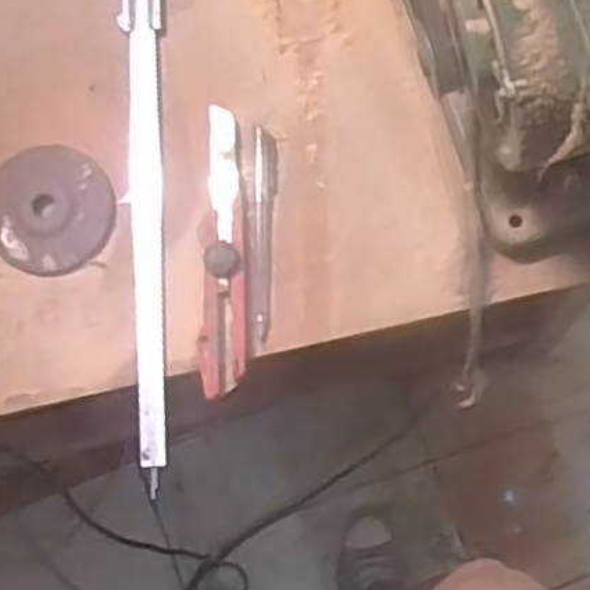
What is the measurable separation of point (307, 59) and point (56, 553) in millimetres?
881

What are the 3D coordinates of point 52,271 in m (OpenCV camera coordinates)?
(-0.161, -0.013, 0.616)

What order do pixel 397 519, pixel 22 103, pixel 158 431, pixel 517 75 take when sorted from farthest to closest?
pixel 397 519 > pixel 22 103 > pixel 158 431 > pixel 517 75

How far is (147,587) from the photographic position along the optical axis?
1.254m

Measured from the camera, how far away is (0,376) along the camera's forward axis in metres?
0.608

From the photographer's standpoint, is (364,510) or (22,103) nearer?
(22,103)

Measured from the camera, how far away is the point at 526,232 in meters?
0.561

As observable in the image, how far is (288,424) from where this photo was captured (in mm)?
1248

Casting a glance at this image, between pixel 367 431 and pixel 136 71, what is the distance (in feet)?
2.422

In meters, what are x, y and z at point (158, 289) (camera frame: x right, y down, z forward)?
(-0.090, -0.002, 0.611)

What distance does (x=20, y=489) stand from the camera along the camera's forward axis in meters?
1.267

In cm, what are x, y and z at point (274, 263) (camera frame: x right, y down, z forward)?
(-1.3, -2.0, 59.9)

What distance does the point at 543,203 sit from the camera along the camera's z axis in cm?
56.4

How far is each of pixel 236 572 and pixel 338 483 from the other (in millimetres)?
190

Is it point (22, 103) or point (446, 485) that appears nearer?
point (22, 103)

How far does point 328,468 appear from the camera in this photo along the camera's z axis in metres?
1.250

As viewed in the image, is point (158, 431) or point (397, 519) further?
point (397, 519)

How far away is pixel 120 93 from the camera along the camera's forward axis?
2.096ft

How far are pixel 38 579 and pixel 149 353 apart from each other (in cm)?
82.0

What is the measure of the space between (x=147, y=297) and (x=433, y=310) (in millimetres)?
193

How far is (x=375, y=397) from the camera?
49.37 inches

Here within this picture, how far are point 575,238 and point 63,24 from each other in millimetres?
379

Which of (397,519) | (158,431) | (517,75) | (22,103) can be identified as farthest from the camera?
(397,519)
